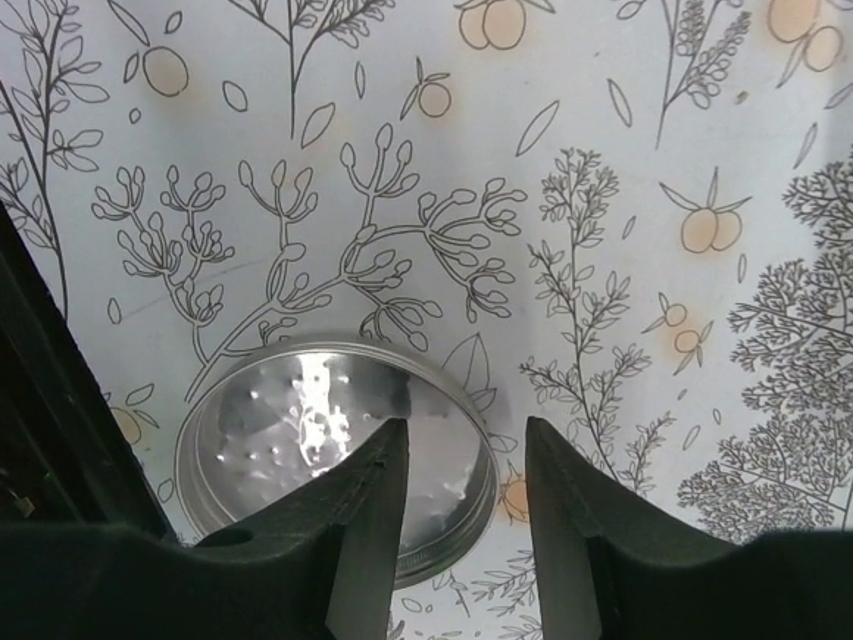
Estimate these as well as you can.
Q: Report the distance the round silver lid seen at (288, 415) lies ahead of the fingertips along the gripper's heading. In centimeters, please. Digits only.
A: 0.8
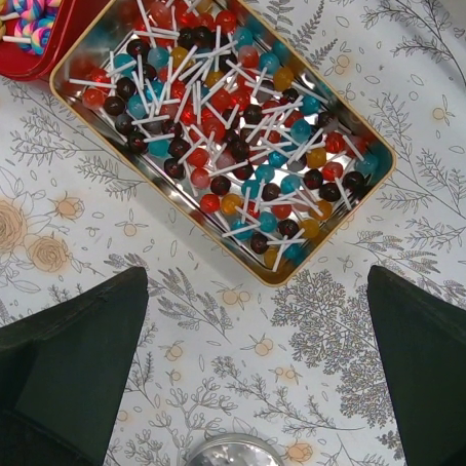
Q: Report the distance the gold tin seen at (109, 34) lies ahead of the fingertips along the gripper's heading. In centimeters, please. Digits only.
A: 17.5
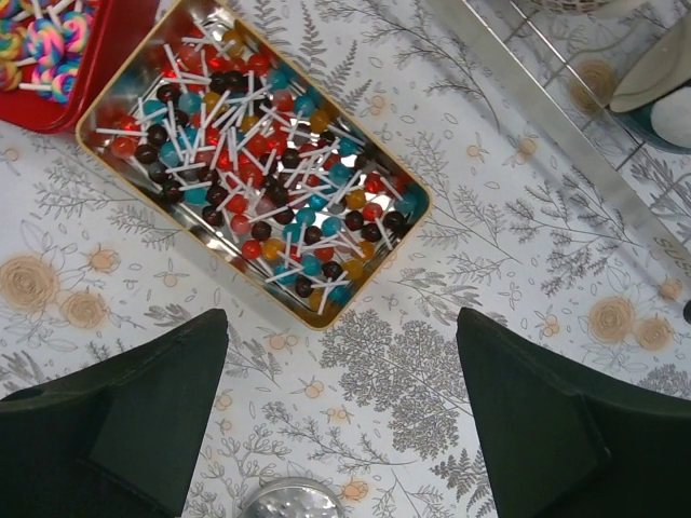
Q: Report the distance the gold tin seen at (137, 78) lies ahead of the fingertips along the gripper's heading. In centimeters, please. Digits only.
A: 17.1
